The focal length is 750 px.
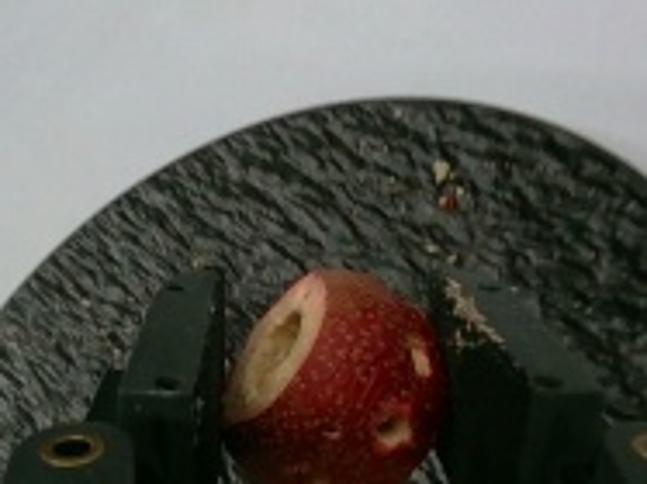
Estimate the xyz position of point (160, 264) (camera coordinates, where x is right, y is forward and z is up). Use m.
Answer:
(-0.048, 0.219, -0.007)

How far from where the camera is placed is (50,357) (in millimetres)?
213

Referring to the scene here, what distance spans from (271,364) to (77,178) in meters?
0.230

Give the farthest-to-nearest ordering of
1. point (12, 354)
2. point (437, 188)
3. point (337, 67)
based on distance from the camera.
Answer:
1. point (337, 67)
2. point (12, 354)
3. point (437, 188)

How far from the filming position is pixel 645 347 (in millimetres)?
141

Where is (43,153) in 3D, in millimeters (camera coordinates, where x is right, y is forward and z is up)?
(-123, 325, 39)

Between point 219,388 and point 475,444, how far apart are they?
0.031 meters

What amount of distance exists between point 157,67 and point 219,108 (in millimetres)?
58

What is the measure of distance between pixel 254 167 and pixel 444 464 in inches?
5.44

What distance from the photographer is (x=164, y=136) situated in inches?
11.48

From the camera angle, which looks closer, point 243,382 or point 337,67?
point 243,382

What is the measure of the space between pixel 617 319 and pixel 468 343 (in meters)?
0.069

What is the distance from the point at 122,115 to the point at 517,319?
25.8 centimetres

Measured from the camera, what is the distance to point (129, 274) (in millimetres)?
221

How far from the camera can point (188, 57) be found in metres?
0.320

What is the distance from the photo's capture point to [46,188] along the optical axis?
12.05 inches

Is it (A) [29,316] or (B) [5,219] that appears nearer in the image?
(A) [29,316]

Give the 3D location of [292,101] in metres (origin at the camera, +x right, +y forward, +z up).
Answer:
(-0.012, 0.268, 0.049)

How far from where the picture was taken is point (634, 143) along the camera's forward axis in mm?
194

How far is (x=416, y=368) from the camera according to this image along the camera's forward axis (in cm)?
9.3

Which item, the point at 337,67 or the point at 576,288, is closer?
the point at 576,288

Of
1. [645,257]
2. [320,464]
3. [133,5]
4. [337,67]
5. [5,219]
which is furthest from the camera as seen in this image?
[133,5]

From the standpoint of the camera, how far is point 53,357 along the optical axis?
0.213 metres
